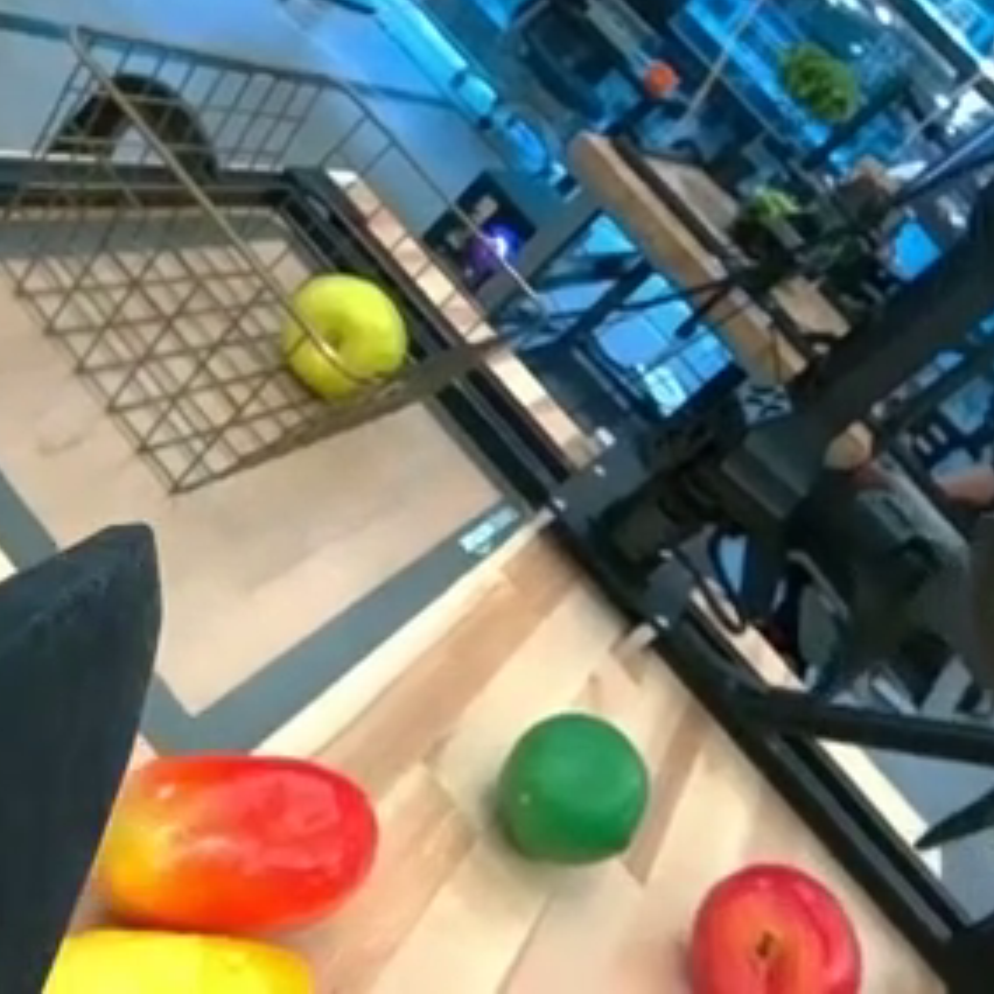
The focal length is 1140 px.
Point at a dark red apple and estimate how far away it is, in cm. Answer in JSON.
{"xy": [771, 943], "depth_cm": 54.6}
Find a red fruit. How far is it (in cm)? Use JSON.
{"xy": [243, 834], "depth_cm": 36.3}
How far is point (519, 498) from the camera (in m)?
0.823
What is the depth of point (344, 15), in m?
4.566
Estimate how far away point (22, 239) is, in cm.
60.3
